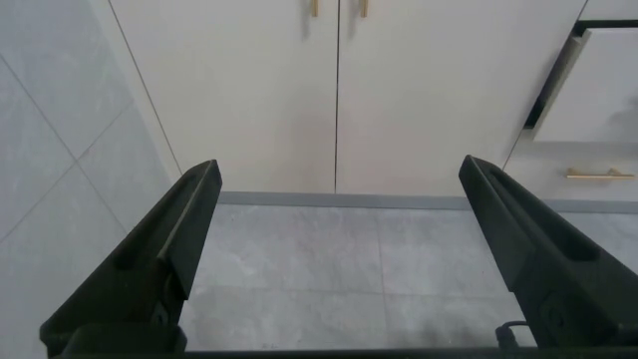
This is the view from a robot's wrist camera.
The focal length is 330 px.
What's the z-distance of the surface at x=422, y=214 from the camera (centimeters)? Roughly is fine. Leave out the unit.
97
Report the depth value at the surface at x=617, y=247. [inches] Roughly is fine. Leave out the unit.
34
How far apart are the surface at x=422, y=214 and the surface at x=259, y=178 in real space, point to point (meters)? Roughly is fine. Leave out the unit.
0.49
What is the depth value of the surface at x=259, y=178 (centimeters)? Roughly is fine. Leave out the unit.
85
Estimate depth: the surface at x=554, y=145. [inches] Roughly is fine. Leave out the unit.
29
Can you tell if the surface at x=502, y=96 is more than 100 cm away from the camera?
no
